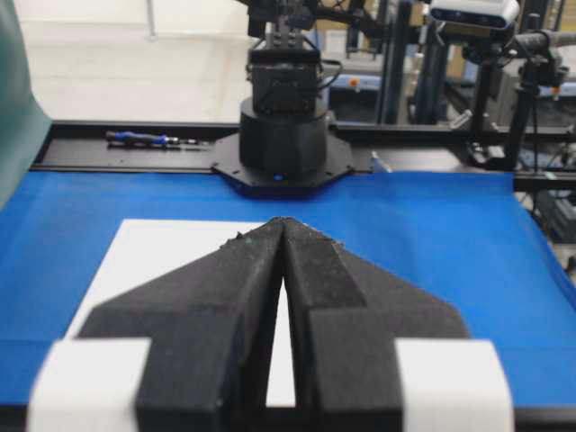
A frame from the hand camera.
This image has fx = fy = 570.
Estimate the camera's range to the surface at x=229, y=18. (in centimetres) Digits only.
374.9

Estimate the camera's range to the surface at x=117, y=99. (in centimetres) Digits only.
295.6

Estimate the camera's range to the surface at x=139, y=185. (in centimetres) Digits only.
77.8

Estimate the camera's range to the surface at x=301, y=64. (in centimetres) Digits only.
73.2

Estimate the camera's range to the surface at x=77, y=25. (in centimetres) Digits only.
406.7

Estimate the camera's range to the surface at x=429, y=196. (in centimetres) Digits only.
77.0

